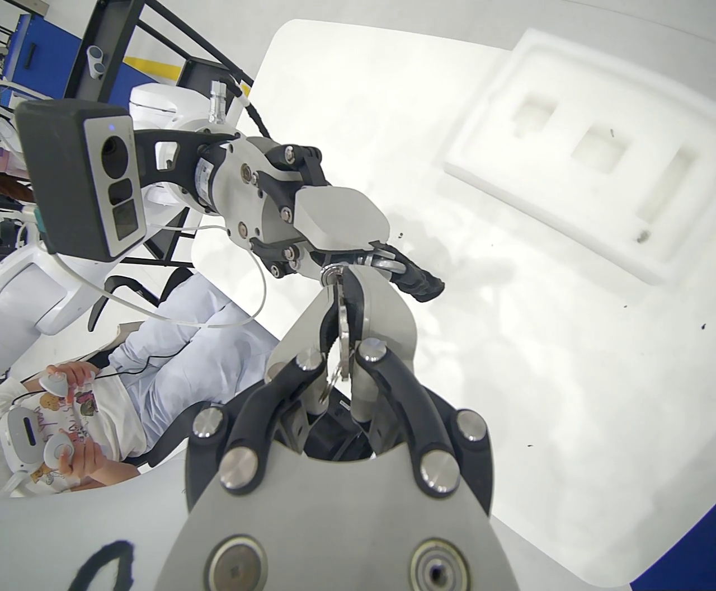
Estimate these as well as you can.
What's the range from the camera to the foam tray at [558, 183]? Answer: Somewhere near 31 centimeters.
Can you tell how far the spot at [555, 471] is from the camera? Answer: Approximately 33 centimeters.
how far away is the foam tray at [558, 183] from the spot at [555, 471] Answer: My estimate is 38 centimeters.
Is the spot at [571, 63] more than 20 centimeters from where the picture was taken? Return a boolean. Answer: true
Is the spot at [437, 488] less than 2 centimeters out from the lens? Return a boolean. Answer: false
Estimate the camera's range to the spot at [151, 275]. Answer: Looks like 189 centimeters.
